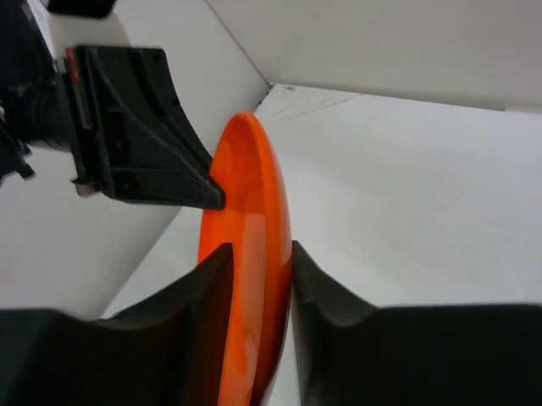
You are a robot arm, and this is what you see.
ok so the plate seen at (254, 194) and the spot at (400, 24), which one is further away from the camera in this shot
The spot at (400, 24)
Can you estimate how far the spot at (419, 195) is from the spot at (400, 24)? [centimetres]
22.7 centimetres
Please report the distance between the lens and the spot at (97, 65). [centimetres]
19.8 centimetres
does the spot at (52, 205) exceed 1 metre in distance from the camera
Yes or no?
No
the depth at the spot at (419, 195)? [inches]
17.6 inches
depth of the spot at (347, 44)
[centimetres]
52.9 centimetres
